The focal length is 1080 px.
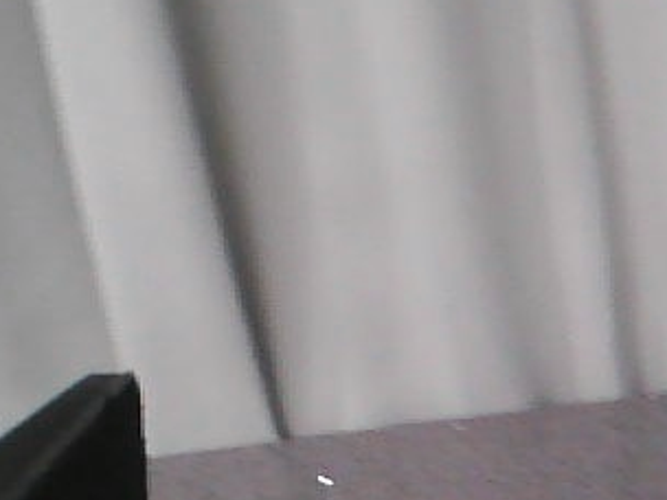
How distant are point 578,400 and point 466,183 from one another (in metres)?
0.174

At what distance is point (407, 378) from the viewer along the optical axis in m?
0.740

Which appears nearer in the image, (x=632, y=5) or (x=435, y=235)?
(x=632, y=5)

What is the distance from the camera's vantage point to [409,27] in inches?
24.45

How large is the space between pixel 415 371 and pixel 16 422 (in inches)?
10.96

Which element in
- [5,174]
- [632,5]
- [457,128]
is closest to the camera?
[632,5]

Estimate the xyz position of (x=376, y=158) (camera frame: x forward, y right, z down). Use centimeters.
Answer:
(67.2, 2.6, -5.7)

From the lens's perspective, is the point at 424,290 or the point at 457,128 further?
the point at 424,290

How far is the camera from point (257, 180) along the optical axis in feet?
2.278

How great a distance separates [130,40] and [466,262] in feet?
0.804

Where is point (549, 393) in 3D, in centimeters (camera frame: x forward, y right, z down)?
(72.7, 14.5, 9.7)

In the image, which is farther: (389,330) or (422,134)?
(389,330)

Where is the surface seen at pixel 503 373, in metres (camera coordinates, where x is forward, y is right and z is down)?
(0.727, 0.114, 0.084)

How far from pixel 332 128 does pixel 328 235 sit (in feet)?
0.255

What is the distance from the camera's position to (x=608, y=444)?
2.232ft

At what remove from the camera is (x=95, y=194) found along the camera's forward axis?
691 millimetres

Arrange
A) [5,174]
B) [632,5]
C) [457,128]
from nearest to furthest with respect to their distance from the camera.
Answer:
[632,5]
[457,128]
[5,174]

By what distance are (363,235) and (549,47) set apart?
0.174m

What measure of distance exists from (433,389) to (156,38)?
29.4 centimetres

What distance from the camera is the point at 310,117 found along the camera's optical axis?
2.168ft

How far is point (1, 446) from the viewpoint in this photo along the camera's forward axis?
0.103m

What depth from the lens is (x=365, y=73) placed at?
64.1 centimetres

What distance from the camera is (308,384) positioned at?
75.6cm
